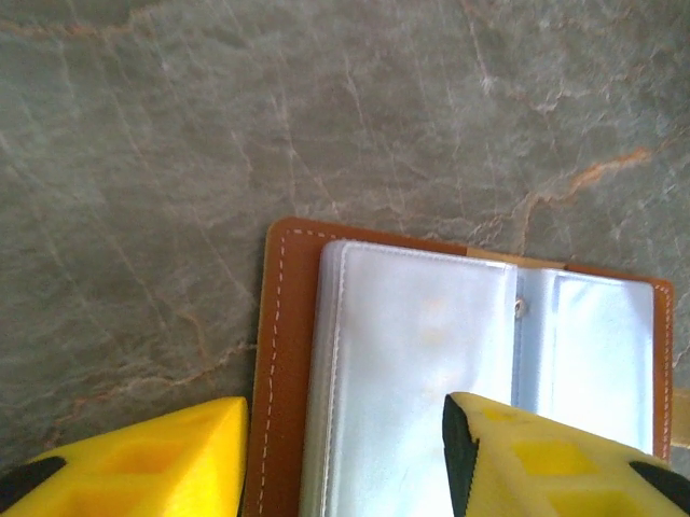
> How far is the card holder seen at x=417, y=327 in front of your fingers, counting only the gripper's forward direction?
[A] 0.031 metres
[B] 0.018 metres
B
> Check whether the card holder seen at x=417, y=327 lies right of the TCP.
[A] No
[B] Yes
B
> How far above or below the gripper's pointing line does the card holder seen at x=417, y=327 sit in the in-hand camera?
up 0.011 metres
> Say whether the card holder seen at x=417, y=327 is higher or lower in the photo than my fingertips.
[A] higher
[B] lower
A
